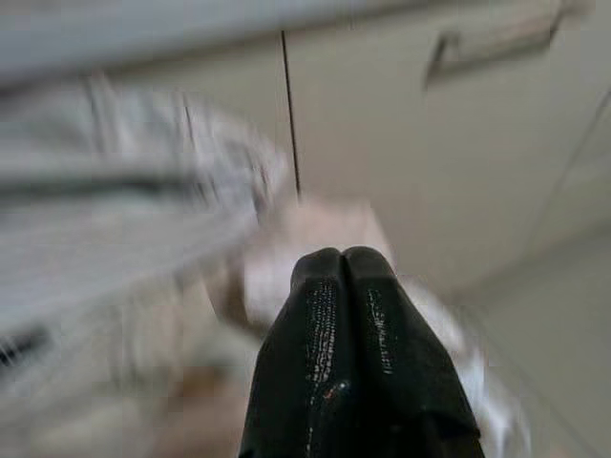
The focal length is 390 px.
Operator: Out of the point at (101,214) and the metal handle at (487,43), which one is the farther away?
Robot: metal handle at (487,43)
Operator: Along the viewing direction, how far away is the point at (210,194)? Report lengths in cm. Leave out the unit.
Robot: 19.0
Operator: Looking at this photo, is the point at (114,90) or the point at (542,250) farther from where the picture was taken?
Robot: point at (542,250)
Operator: What's the depth to the point at (538,17)? Report lengths in cm. Leave out the unit.
Robot: 45.6
Operator: For the log: distance between the point at (236,98) and the point at (114,90)? Report lengths in cm. Leave out the unit.
Robot: 15.9
